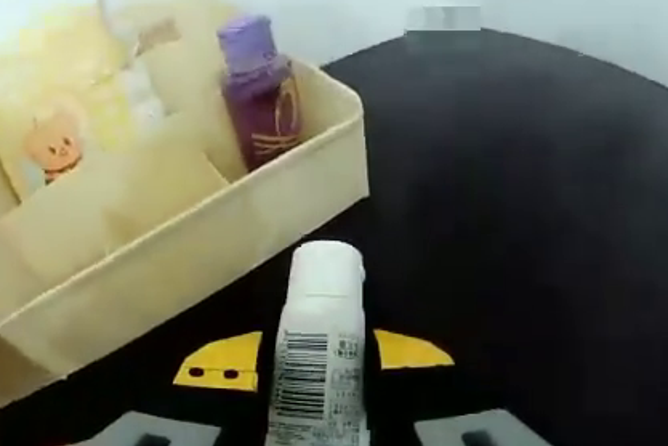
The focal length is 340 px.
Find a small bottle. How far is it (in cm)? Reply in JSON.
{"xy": [260, 87], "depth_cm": 15.9}
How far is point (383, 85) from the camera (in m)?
0.32
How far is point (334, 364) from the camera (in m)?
0.10
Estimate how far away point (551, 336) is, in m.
0.10
